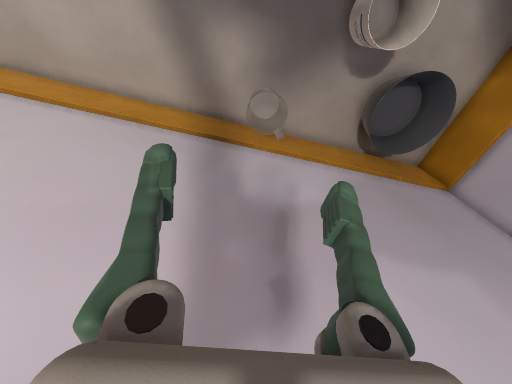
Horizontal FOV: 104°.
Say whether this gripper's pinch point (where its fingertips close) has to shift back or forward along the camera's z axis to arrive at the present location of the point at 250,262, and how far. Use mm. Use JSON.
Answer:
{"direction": "forward", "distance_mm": 146}

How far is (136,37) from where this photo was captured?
58.4 centimetres

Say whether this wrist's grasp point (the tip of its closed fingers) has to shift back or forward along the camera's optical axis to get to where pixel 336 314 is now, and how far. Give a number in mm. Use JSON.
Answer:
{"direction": "back", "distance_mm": 65}

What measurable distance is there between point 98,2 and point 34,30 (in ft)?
0.706

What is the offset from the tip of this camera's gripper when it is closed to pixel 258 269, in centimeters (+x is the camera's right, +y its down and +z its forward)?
(0.4, 11.4, 14.0)

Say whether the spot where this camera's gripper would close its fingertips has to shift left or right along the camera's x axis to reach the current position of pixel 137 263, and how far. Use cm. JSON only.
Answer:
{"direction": "left", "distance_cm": 3.6}

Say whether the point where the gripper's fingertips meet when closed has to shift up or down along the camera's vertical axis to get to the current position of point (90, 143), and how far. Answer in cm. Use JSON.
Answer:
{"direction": "up", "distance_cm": 9.6}

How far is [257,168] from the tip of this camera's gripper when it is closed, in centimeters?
38.5

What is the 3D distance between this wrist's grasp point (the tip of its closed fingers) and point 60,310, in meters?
0.226

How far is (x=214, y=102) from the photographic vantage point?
68.9 centimetres

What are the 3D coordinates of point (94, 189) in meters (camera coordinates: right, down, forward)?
(-0.261, -0.004, 0.323)

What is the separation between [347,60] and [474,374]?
738 millimetres

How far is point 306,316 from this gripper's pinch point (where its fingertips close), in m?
0.197

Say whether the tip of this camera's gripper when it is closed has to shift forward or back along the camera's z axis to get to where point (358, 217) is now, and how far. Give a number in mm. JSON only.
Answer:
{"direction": "back", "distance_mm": 23}

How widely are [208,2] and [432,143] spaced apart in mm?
921

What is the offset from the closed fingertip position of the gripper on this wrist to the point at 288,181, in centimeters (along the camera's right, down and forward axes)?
(8.2, -1.9, 36.4)

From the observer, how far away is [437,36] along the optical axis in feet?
1.955

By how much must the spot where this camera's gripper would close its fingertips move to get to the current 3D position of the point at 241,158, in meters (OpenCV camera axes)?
(-0.039, -0.083, 0.405)

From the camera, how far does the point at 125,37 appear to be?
0.584 metres

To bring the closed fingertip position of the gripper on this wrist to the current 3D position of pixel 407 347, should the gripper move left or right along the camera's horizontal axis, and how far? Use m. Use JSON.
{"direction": "right", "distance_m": 0.047}
